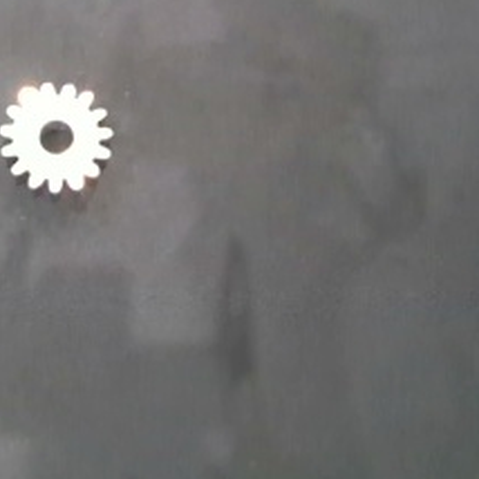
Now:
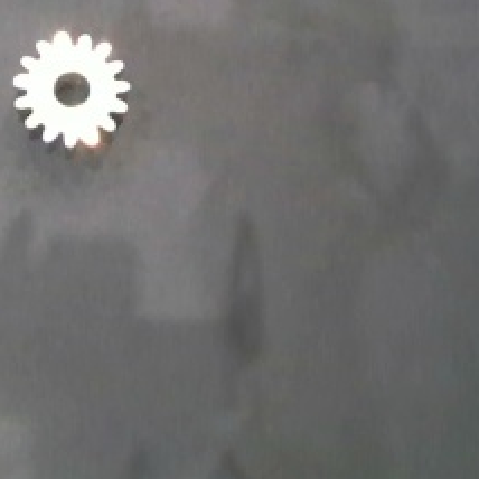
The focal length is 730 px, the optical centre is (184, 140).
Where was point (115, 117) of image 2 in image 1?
[99, 163]
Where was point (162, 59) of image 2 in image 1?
[144, 104]
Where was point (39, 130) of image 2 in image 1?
[24, 177]
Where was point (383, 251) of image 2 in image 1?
[361, 288]
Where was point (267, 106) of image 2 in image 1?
[246, 148]
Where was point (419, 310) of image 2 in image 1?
[397, 344]
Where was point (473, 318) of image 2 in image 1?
[450, 352]
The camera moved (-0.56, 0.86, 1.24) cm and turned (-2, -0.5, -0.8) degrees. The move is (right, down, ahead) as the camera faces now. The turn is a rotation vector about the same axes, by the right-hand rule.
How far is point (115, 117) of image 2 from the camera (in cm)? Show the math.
Same point in image 1: (99, 163)
Lens distortion: small
Corrected for the turn = (99, 163) rotated by (2, 0.5, 0.8) degrees = (105, 136)
Disparity in y = 136 − 117 = 19 px
Pixels from centre = 136 − 140 = -4 px
Depth = (focal length × move down − pixels from centre × move ahead) / disparity = (730 × 0.86 − (-4) × 1.24) / 19 = (627.8 − (-4.96)) / 19 = 632.76 / 19 = 33.3 cm
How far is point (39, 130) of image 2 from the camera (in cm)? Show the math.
Same point in image 1: (24, 177)
Lens distortion: small
Corrected for the turn = (24, 177) rotated by (2, 0.5, 0.8) degrees = (31, 149)
Disparity in y = 149 − 130 = 19 px
Pixels from centre = 149 − 140 = 9 px
Depth = (focal length × move down − pixels from centre × move ahead) / disparity = (730 × 0.86 − 9 × 1.24) / 19 = (627.8 − 11.16) / 19 = 616.64 / 19 = 32.5 cm
